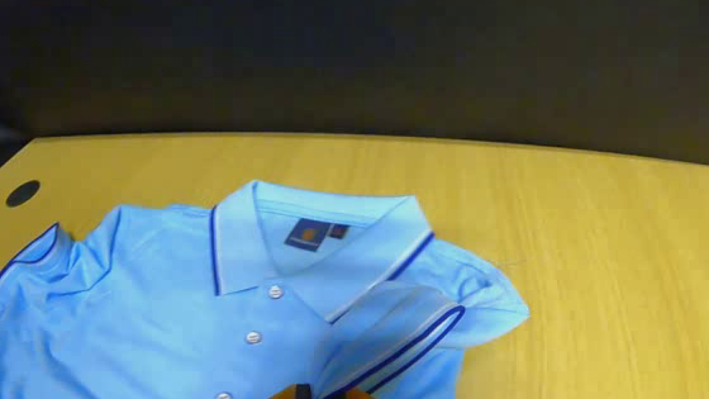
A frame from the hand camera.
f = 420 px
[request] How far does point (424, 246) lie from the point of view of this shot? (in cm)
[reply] I'd say 28.8 cm.
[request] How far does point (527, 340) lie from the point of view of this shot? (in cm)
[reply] 22.1 cm or so.
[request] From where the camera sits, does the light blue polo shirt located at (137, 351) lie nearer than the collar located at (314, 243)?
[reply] Yep.
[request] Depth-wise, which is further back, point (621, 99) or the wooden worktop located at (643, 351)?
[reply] It's point (621, 99).
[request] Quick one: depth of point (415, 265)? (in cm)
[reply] The depth is 27.5 cm.
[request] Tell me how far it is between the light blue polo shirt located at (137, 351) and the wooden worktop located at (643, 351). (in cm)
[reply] It's about 33.6 cm.
